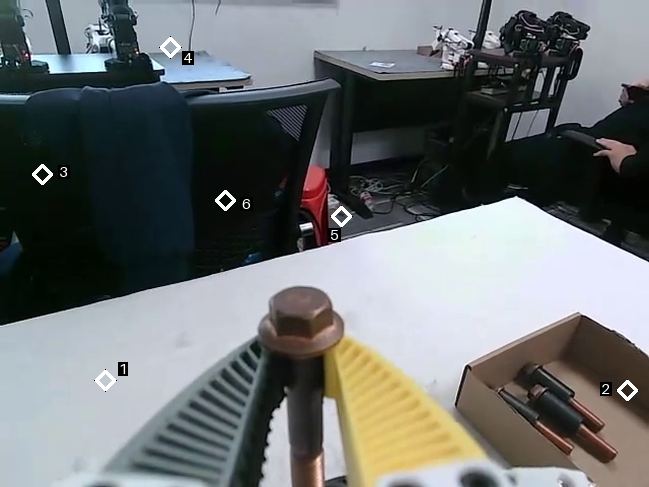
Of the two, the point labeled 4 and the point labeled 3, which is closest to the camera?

the point labeled 3

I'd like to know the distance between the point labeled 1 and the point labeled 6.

43.5 centimeters

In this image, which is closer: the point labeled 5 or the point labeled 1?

the point labeled 1

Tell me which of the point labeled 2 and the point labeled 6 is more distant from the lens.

the point labeled 6

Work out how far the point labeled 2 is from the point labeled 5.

203.6 centimeters

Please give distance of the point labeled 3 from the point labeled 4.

211.4 centimeters

